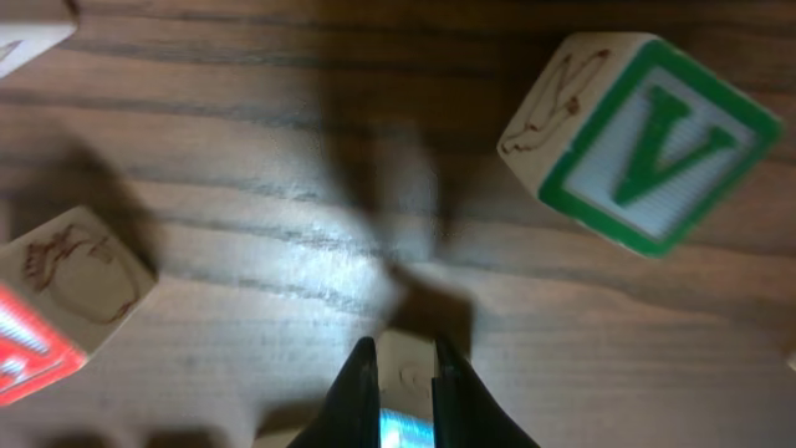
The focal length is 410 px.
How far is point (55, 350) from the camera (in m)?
0.085
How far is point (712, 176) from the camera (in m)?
0.067
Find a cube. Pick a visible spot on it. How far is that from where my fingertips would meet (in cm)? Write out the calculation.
Where the fingertips would meet: pixel (392, 370), depth ≈ 9.5 cm
Cube: pixel (634, 138), depth ≈ 6.4 cm
Forward = object depth - fingertip depth = 6.4 - 9.5 = -3.1 cm
Right of the fingertips ≈ 3.9 cm
Down from the fingertips ≈ -4.8 cm
Straight-line distance = √(forward² + right² + down²) = √((-3.1)² + 3.9² + (-4.8)²) = 6.9 cm
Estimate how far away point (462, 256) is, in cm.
10.9
